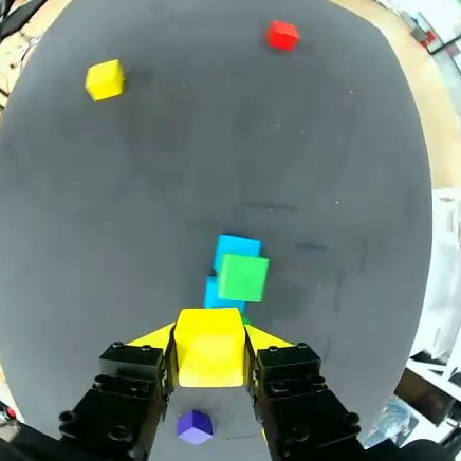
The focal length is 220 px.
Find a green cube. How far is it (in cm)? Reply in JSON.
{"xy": [243, 272], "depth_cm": 14.7}
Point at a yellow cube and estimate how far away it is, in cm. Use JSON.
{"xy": [104, 81], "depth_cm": 15.5}
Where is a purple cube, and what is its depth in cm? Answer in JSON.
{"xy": [194, 425], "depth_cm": 18.4}
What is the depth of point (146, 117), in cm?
18.6
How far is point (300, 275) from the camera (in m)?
0.211
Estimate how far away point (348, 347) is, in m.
0.224
